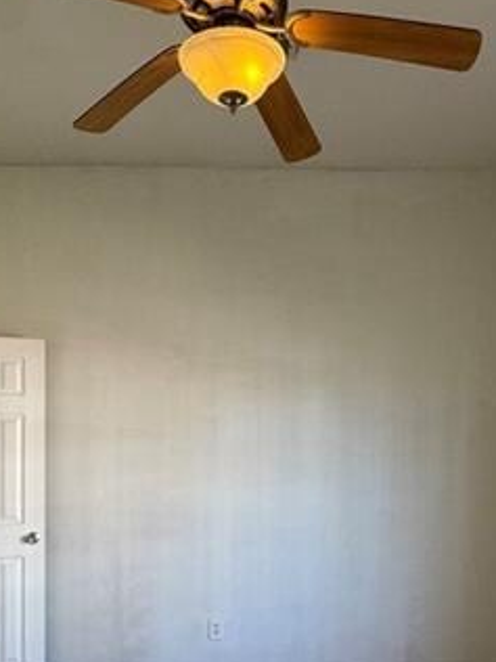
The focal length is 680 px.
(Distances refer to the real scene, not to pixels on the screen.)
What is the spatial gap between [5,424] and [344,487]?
199cm

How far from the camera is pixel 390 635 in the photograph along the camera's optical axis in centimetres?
380

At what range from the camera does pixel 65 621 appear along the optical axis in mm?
3861

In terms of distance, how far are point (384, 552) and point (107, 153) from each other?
280cm

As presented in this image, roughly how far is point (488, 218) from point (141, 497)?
266 cm

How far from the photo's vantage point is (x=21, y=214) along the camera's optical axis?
14.0 ft

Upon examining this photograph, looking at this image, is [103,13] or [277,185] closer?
[103,13]

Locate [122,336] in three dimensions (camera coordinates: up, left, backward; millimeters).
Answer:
(-70, 744, -4161)

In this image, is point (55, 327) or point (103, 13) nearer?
point (103, 13)

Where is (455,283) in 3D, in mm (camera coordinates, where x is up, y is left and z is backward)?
(246, -1251, -4154)

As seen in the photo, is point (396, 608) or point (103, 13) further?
point (396, 608)

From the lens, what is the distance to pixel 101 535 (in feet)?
13.0

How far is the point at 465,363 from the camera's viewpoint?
161 inches

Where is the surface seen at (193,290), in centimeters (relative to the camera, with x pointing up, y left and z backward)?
(20, 32, -418)

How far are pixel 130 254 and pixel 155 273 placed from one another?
19 centimetres

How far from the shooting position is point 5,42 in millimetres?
2994

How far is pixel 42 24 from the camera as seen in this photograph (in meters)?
2.83

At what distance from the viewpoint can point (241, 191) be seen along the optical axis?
426 centimetres

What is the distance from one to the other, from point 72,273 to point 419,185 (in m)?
2.14

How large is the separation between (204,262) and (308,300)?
2.18ft

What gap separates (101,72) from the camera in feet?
10.4
